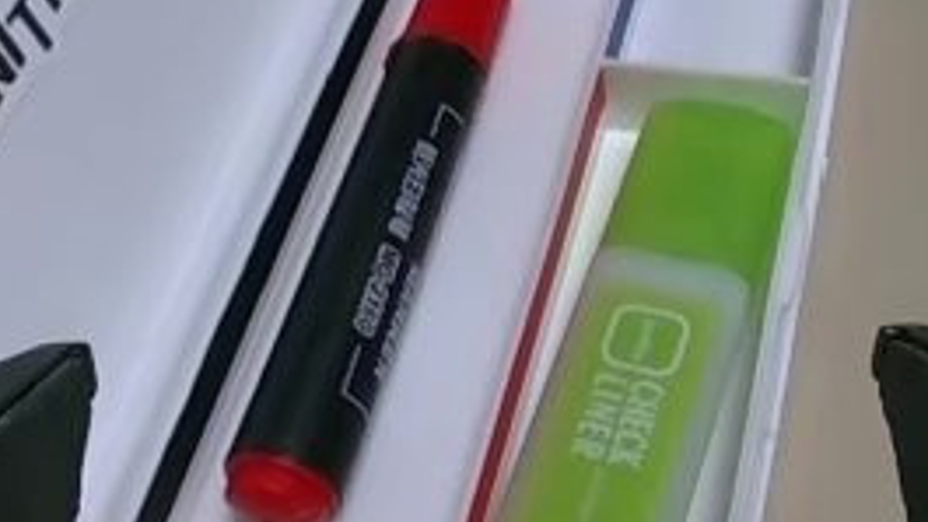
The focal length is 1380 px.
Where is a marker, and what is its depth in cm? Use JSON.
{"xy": [309, 415], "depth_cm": 20.8}
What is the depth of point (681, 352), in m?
0.209
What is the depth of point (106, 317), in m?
0.218
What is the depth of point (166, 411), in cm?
21.7
